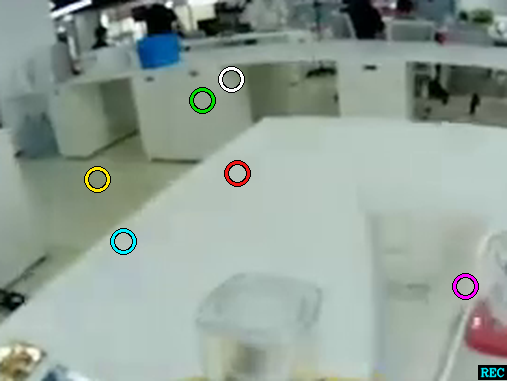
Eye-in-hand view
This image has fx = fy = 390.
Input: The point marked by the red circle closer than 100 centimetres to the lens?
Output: Yep
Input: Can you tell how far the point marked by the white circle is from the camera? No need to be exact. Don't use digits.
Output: Two hundred sixty-two centimetres
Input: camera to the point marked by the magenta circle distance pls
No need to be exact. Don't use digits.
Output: Sixteen centimetres
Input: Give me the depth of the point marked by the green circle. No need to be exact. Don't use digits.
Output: Two hundred sixty-six centimetres
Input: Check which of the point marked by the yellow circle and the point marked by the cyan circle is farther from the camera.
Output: The point marked by the yellow circle
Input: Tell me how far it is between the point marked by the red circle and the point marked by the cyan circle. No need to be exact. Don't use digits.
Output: Twenty-six centimetres
